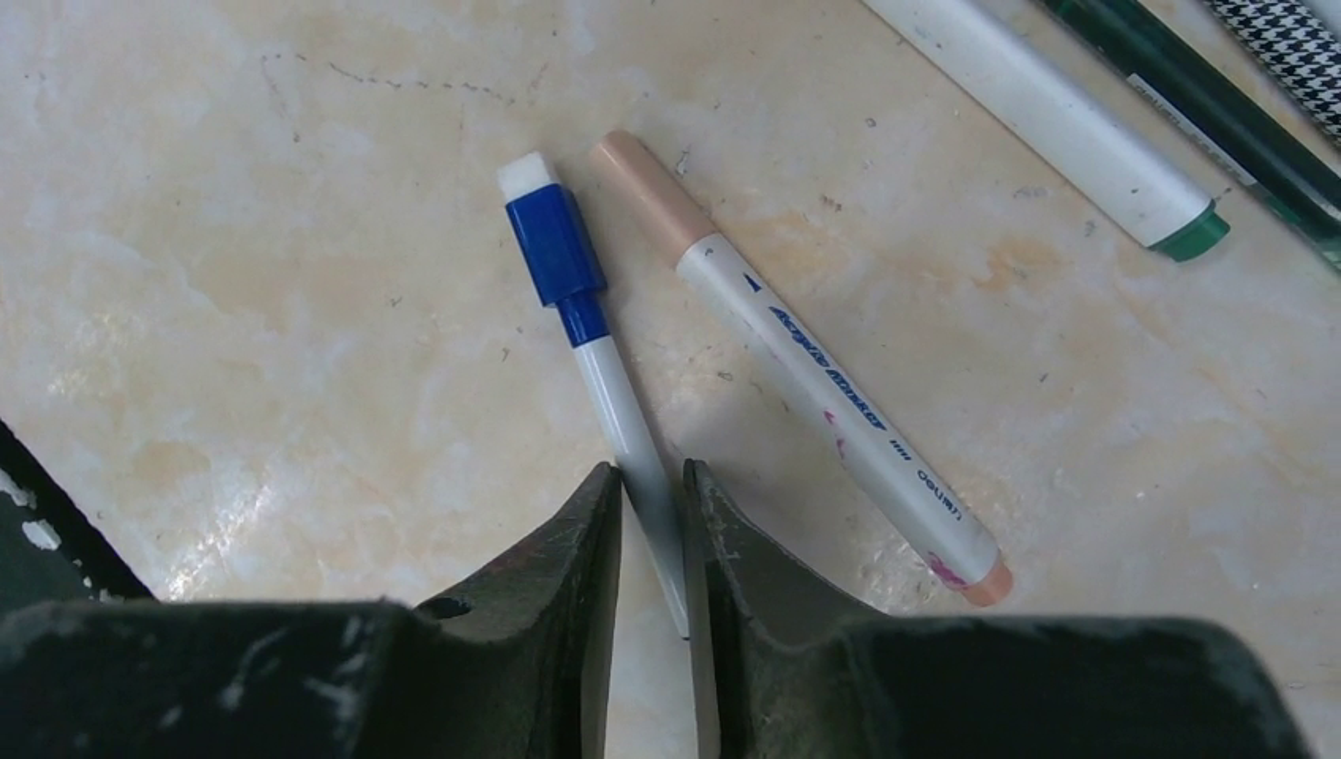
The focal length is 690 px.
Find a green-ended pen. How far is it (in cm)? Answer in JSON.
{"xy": [1171, 75], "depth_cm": 12.4}
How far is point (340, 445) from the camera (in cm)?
16.9
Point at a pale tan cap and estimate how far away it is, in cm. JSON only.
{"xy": [672, 220], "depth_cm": 14.0}
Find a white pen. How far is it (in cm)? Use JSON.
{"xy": [546, 225], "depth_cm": 14.3}
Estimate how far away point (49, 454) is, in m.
0.186
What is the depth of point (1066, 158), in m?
0.129
